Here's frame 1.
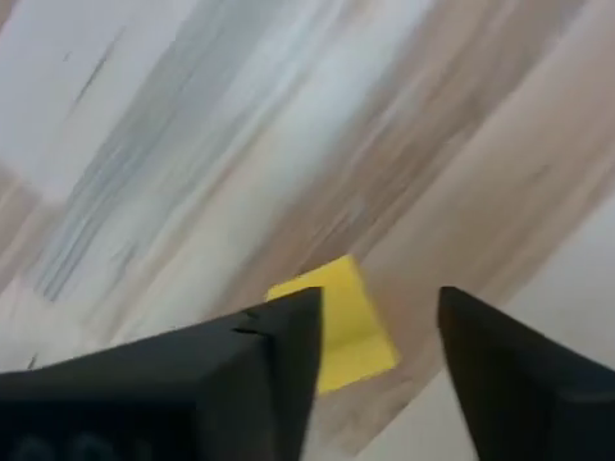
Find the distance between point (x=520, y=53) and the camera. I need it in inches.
Approximately 4.9 inches.
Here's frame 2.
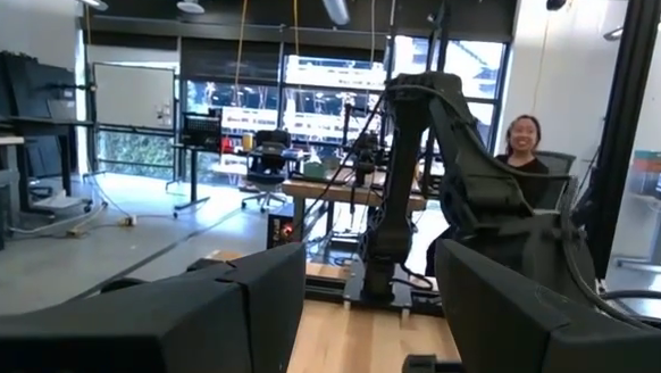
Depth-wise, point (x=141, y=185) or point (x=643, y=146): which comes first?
Point (x=643, y=146) is nearer.
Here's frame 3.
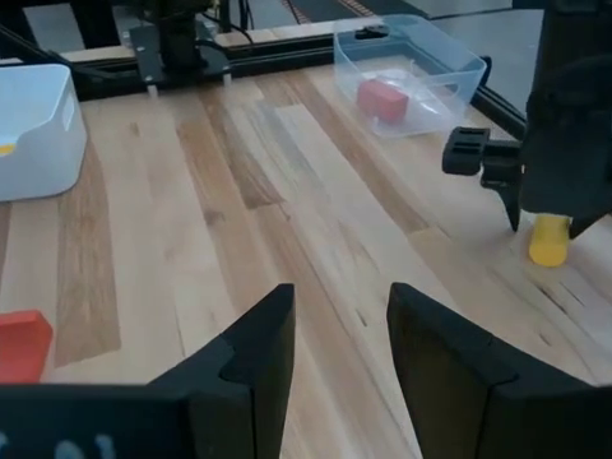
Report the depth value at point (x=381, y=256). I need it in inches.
Close to 14.9 inches.
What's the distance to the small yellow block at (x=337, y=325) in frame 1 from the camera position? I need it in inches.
Its depth is about 4.5 inches.
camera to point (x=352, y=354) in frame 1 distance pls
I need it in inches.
Depth: 4.5 inches.
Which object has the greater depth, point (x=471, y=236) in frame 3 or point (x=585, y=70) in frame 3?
Point (x=471, y=236) in frame 3.
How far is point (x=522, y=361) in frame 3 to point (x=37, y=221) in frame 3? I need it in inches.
17.6 inches or so.
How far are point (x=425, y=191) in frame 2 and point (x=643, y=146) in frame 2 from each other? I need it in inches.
112.4 inches
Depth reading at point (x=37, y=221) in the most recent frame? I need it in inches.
The camera is 15.7 inches from point (x=37, y=221) in the most recent frame.
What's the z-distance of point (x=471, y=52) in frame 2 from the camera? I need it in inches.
Roughly 172.4 inches.
